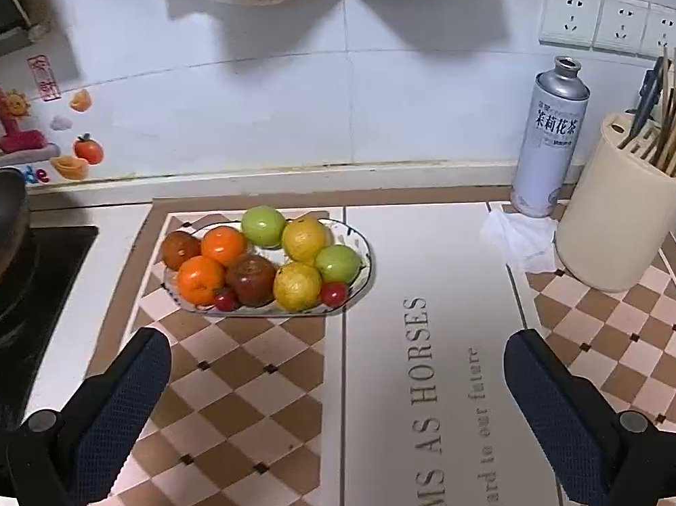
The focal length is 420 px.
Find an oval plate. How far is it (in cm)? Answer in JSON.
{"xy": [366, 252], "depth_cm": 54.8}
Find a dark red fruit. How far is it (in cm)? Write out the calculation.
Position in the image: (251, 279)
Edges: (247, 306), (254, 253)
Size in the image = sqrt((254 - 247)^2 + (306 - 253)^2) = 53 px
True size ≈ 6.4 cm
Depth = focal length * true size / size in the image = 420 * 6.4 / 53 = 50.7 cm
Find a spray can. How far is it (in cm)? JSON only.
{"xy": [551, 137], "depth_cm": 51.5}
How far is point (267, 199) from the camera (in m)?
0.672
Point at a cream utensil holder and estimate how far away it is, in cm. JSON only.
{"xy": [627, 222], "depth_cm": 42.0}
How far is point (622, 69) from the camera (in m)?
0.507
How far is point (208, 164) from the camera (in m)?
0.654
